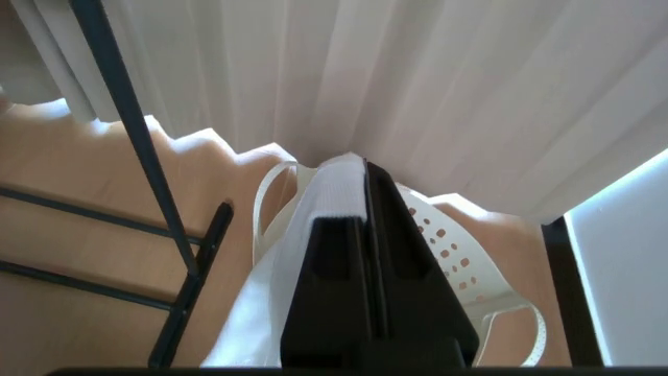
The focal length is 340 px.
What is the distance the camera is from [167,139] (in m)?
1.029

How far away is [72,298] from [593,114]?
1.217m

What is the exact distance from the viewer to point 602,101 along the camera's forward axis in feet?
2.340

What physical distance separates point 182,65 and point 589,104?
3.107 feet

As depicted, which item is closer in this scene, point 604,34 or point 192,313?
point 604,34

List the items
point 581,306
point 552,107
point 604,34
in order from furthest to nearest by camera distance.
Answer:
point 581,306 → point 552,107 → point 604,34

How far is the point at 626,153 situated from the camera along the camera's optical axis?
806 millimetres

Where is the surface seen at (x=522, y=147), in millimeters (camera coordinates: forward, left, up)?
(850, -478, 102)

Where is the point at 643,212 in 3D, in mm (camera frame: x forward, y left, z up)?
(794, -736, -57)

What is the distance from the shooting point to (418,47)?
2.256 feet

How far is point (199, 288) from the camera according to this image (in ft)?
2.593

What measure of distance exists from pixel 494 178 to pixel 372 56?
1.634 ft

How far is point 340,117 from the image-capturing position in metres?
0.893

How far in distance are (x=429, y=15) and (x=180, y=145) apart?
78.0 centimetres

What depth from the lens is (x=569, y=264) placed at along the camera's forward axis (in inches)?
37.58

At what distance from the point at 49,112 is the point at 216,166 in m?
0.534

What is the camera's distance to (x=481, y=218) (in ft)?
3.541

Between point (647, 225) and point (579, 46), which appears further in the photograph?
point (647, 225)

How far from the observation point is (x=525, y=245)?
1.046 m

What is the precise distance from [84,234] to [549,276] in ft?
4.174

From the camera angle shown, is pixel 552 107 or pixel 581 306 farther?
pixel 581 306

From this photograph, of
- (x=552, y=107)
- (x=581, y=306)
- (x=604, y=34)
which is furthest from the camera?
(x=581, y=306)

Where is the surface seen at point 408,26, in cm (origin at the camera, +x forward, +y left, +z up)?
(66.5, -15.0, 31.9)
